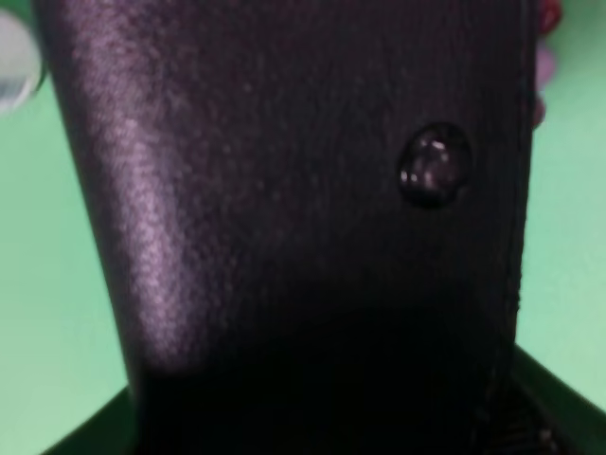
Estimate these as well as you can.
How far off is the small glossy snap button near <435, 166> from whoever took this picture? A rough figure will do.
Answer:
Around 3 inches.
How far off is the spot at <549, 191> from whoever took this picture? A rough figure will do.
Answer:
Around 11 inches.
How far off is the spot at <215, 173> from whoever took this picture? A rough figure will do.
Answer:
Around 3 inches.
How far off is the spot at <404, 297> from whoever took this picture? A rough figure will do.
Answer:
Around 3 inches.
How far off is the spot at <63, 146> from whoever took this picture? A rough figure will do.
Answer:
Around 13 inches.
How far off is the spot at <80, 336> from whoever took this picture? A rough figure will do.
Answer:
Around 14 inches.
